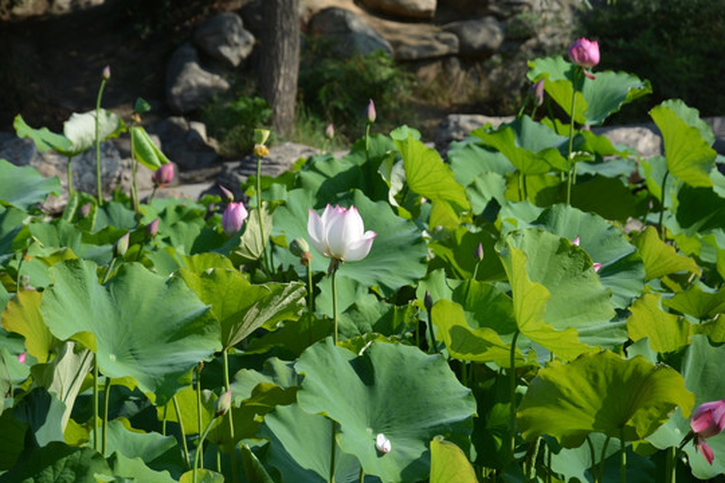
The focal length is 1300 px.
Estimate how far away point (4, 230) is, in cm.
377.7
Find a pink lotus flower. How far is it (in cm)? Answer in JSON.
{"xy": [708, 425], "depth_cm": 287.2}
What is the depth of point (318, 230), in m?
3.262
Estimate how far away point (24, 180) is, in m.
4.400
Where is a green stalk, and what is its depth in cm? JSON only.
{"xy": [98, 142], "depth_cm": 494.8}
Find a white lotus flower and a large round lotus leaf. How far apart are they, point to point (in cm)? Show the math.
White lotus flower: at (340, 234), depth ≈ 323.2 cm
Large round lotus leaf: at (132, 324), depth ≈ 309.7 cm
Difference across the image ≈ 53.7 cm
Depth difference = 323.2 − 309.7 = 13.5 cm
Straight-line distance = √(difference across the image² + depth difference²) = √(53.7² + 13.5²) = 55.4 cm
